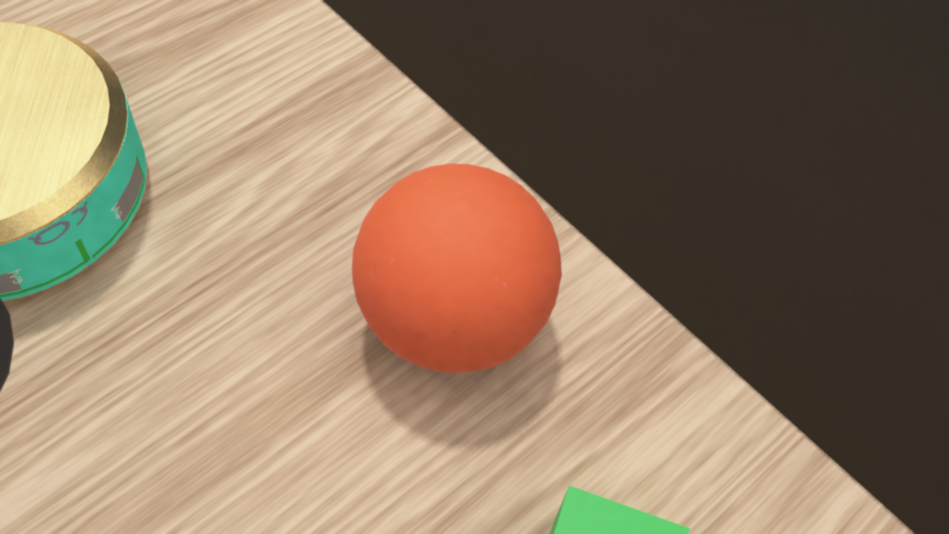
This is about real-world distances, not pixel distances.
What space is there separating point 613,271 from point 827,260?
0.157 metres

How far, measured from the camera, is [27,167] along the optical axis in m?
0.265

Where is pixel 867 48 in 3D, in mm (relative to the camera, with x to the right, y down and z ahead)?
(138, -77, 341)

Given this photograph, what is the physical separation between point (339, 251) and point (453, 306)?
2.86 inches

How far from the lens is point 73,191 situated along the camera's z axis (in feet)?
0.866

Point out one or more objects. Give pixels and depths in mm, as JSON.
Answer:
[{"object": "ball", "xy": [456, 268], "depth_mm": 236}]

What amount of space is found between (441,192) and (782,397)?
0.315 m

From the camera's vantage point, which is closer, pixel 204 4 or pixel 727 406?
pixel 727 406

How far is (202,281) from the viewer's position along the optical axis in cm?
28.9

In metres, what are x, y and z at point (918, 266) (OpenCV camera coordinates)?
(0.173, 0.000, 0.378)

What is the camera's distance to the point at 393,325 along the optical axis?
0.246 m

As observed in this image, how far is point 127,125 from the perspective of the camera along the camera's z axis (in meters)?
0.281

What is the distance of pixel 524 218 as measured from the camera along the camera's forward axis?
0.246 meters

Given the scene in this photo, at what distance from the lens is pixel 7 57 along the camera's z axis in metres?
0.286

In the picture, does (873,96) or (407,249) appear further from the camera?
(873,96)

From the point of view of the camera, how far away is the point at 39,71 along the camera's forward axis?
0.284 m

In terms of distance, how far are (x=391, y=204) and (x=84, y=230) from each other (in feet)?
0.303

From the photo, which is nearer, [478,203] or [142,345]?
[478,203]
